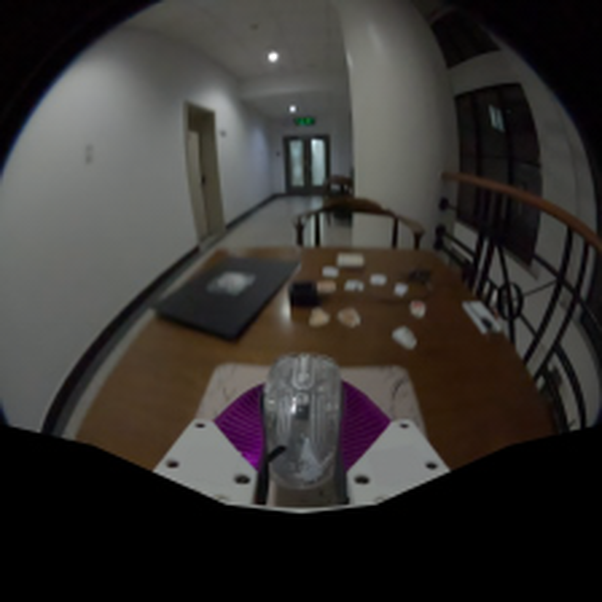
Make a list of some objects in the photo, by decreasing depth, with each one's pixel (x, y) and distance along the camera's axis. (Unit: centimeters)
1. wooden chair: [348, 202], 127.4 cm
2. white rectangular device: [345, 259], 58.4 cm
3. black laptop: [224, 299], 44.4 cm
4. small black box: [302, 294], 42.4 cm
5. small stone: [318, 318], 40.5 cm
6. small stone: [348, 318], 40.2 cm

